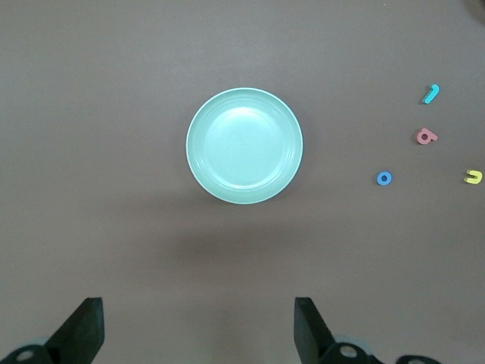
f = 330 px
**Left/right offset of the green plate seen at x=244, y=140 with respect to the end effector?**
2.1 in to the right, more or less.

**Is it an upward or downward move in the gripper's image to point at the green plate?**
Up, in the image.

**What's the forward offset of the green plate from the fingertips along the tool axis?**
16.2 in ahead.

